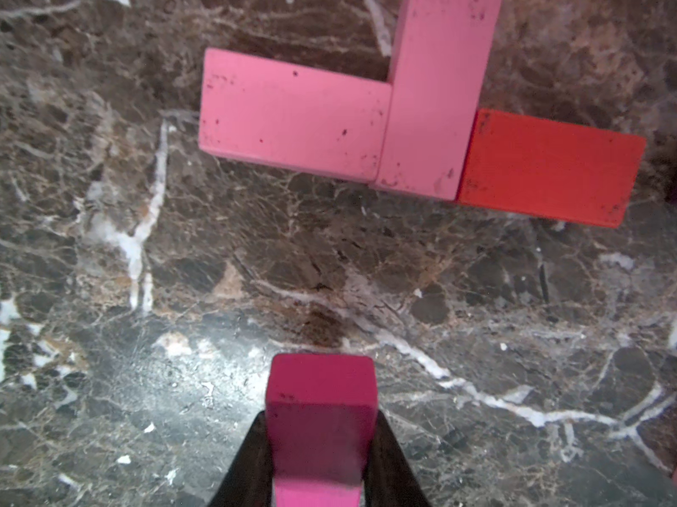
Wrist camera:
Which would the camera see as farther away: the magenta block near (321, 412) or the red block near (546, 167)?
Answer:
The red block.
Which would the camera see as farther away: point (635, 424) or point (264, 138)?
Answer:
Point (635, 424).
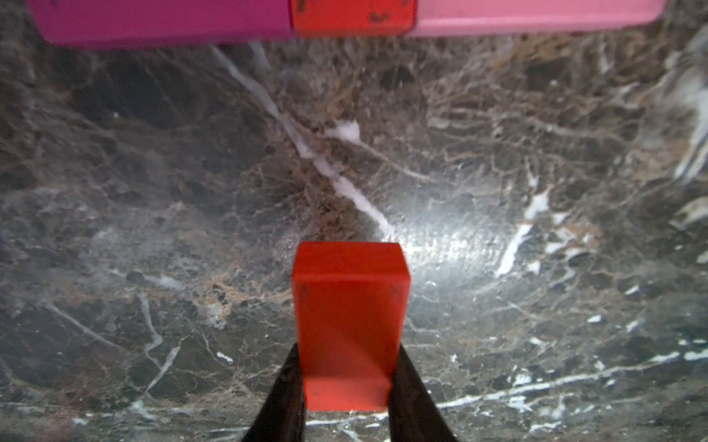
Which would the camera see as farther away: point (112, 225) or point (364, 25)?
Answer:
Point (112, 225).
